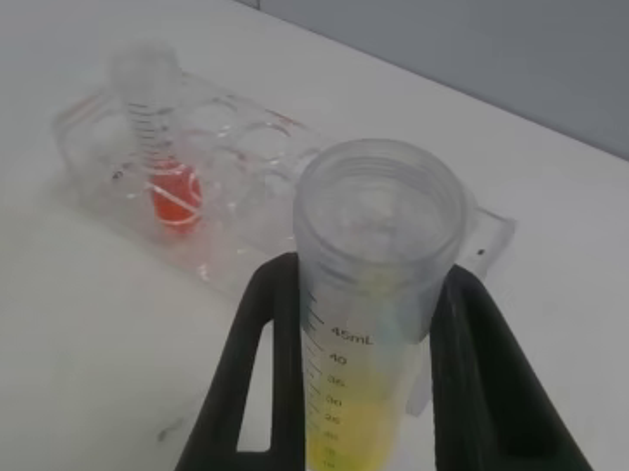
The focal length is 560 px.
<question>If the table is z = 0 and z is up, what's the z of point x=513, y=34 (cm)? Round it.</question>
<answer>Its height is 6 cm.</answer>
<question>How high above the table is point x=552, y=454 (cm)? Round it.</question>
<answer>It's 20 cm up.</answer>
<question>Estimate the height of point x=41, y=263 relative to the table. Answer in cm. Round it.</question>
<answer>It's 0 cm up.</answer>
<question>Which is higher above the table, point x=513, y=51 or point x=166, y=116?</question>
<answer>Point x=166, y=116 is higher.</answer>
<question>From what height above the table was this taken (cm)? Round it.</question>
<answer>It's 28 cm up.</answer>
